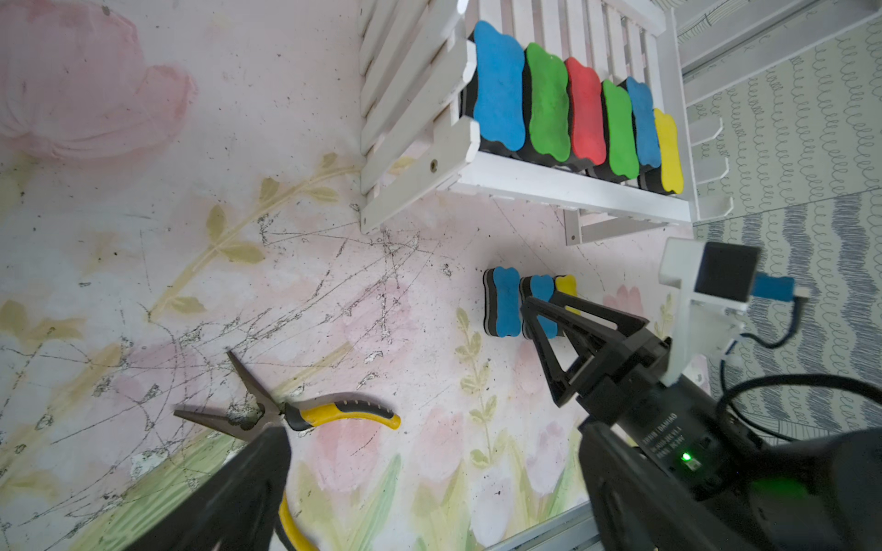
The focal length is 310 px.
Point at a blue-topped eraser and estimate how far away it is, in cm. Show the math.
Location: (500, 52)
Edge pixels: (498, 31), (499, 142)
Size in the image = √((499 − 498)² + (142 − 31)²) = 111 px
Real size ≈ 6.6 cm
Depth = focal length × real size ÷ size in the image = 310 × 6.6 ÷ 111 = 18.4 cm
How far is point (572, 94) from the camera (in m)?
0.213
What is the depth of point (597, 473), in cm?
8.8
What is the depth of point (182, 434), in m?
0.212
